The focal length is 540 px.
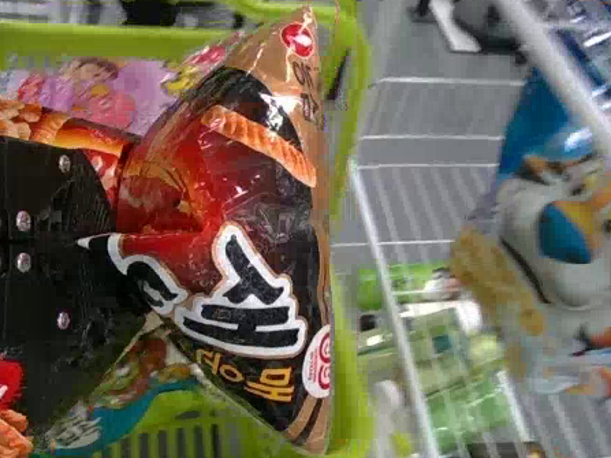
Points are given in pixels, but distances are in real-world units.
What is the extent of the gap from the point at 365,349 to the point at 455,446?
0.158m

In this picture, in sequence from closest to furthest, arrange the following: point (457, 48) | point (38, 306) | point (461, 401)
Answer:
point (38, 306), point (461, 401), point (457, 48)

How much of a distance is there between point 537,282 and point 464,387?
1.014 feet

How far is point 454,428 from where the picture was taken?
654 mm

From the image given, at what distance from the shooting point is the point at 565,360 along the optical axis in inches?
16.16

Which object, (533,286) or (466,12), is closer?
(533,286)

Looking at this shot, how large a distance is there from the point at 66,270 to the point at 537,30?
0.803 feet

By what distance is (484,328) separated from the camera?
29.51 inches

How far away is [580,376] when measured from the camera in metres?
0.435

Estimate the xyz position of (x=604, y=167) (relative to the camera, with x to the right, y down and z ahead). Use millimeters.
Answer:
(216, -44, 390)

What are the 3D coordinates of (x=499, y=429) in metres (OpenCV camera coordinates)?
(0.241, 0.251, 0.666)

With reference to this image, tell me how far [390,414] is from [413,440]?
4.1cm

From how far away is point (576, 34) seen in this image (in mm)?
406

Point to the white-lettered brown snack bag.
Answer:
(249, 207)

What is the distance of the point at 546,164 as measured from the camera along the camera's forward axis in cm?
42.8

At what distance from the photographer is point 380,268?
508 mm

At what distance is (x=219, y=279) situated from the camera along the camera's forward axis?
0.504ft

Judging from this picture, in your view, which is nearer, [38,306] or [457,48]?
[38,306]
